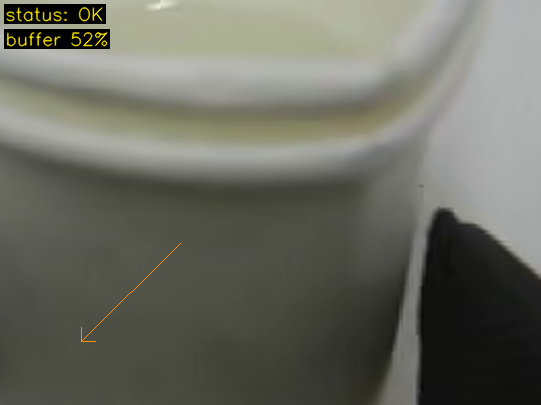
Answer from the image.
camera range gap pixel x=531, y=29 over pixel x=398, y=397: 7.3 cm.
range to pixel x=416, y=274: 17.8 cm.
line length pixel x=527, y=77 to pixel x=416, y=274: 6.3 cm.
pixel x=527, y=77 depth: 21.7 cm.
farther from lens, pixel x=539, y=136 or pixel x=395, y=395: Pixel x=539, y=136.
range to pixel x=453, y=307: 11.2 cm.
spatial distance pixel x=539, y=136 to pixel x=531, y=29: 4.0 cm.
